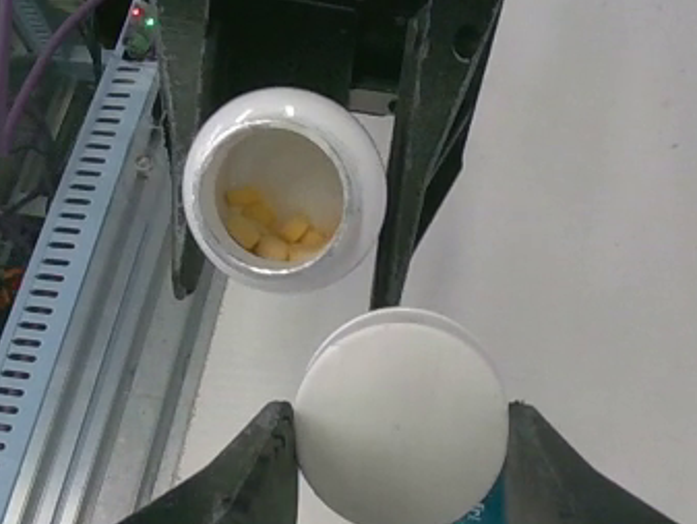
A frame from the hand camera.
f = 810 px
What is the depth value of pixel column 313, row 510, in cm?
44
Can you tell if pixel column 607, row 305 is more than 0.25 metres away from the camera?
yes
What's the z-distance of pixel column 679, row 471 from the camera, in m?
0.43
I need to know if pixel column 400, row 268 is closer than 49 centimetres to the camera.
yes
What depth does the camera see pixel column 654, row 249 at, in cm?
50
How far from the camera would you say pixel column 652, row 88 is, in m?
0.55
